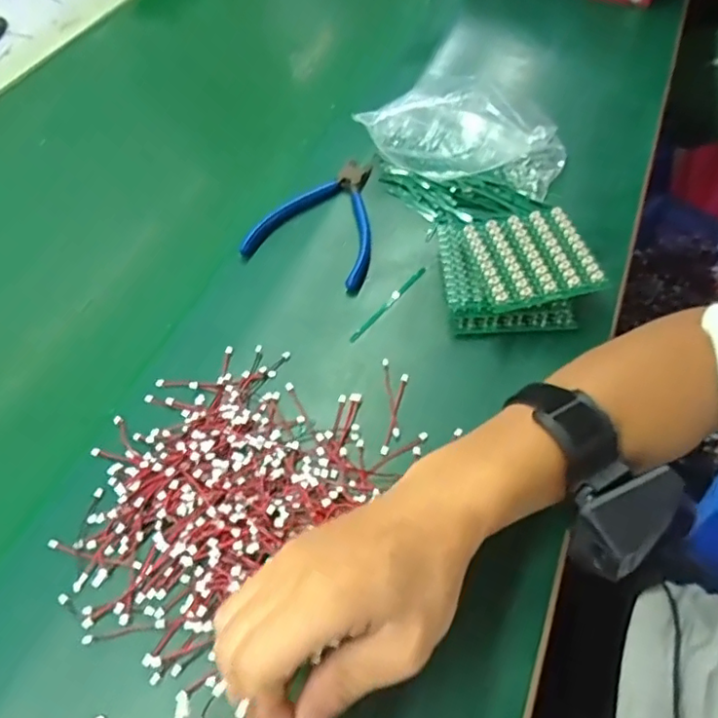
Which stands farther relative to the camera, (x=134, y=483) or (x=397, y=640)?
(x=134, y=483)

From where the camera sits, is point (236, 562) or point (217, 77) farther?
point (217, 77)

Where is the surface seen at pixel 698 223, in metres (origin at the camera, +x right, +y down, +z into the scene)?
(0.579, -0.231, 0.959)

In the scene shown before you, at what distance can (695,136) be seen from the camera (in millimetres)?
1033

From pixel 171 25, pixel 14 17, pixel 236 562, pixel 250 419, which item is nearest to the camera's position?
pixel 236 562

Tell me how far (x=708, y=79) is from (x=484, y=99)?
768 mm

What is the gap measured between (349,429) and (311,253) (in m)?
0.16

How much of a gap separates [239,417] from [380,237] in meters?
0.19

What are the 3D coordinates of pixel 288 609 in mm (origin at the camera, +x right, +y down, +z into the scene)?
(-27, 98, 253)

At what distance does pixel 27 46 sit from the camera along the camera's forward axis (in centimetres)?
70.9

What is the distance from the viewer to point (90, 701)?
1.875ft

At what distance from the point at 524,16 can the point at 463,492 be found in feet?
2.29

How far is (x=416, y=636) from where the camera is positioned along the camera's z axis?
265 mm

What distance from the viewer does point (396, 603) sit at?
0.855 ft

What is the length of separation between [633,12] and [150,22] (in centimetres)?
84.7

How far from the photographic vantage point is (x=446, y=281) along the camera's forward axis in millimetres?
431

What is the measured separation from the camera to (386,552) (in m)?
0.27

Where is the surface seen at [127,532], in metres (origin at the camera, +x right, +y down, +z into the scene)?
(-0.134, 0.099, 0.369)

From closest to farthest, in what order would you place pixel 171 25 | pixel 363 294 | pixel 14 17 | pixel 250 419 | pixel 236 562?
1. pixel 236 562
2. pixel 250 419
3. pixel 363 294
4. pixel 14 17
5. pixel 171 25

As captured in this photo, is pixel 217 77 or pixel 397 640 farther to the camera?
pixel 217 77

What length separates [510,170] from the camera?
501 mm

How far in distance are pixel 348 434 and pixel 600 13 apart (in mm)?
666

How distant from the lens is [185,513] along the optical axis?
0.37 meters
